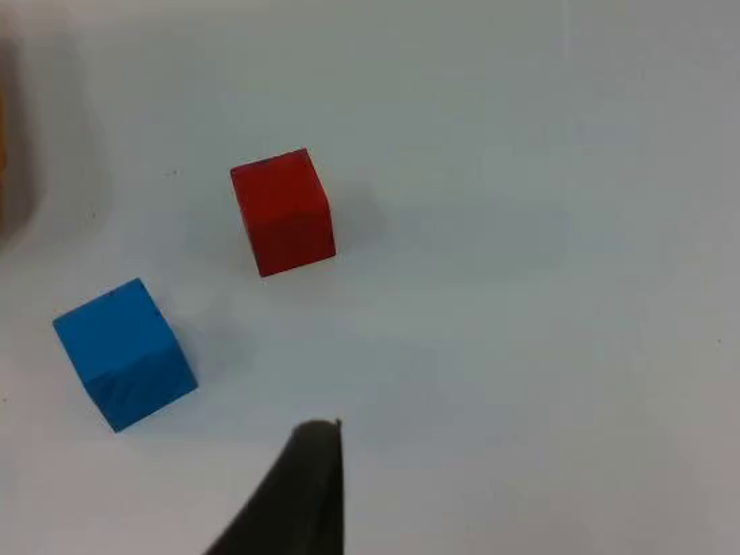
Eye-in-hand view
Input: What's the grasp width for the red cube at <283, 201>?
[A] 0.05 m [B] 0.22 m [C] 0.46 m [D] 0.10 m
Output: [A]
Input: I want to know how far the blue cube at <117, 340> is from the camera.
[A] 0.42 m [B] 0.83 m
Output: [A]
Input: what depth is the red cube at <283, 201> at
[A] 0.33 m [B] 0.47 m
Output: [B]
